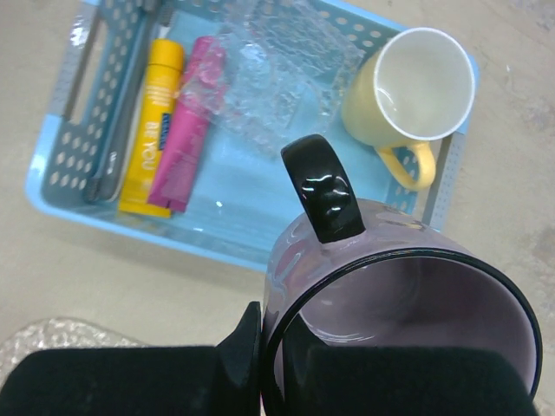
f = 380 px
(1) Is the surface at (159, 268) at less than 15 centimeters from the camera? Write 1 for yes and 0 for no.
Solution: 0
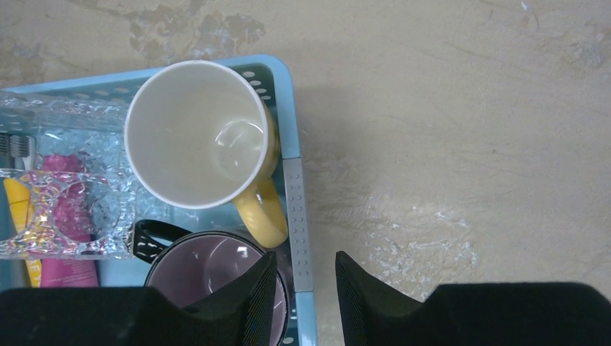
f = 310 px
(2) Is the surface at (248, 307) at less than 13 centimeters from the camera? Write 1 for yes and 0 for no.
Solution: 1
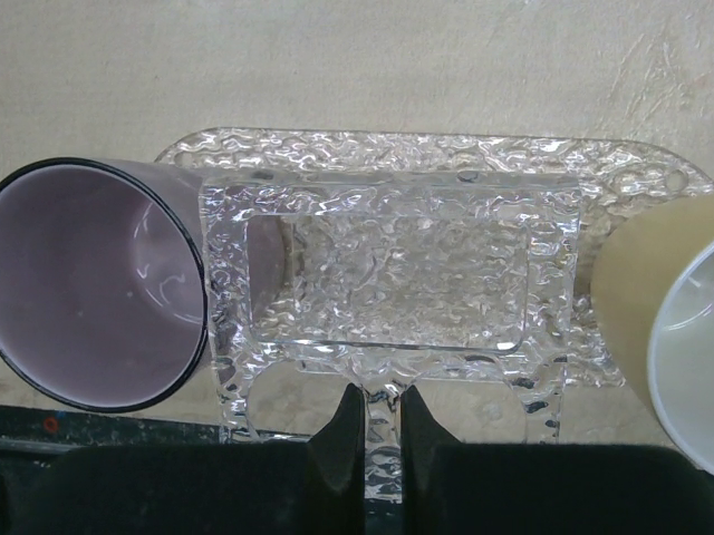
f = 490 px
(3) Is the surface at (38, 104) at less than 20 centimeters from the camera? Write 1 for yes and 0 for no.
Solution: 0
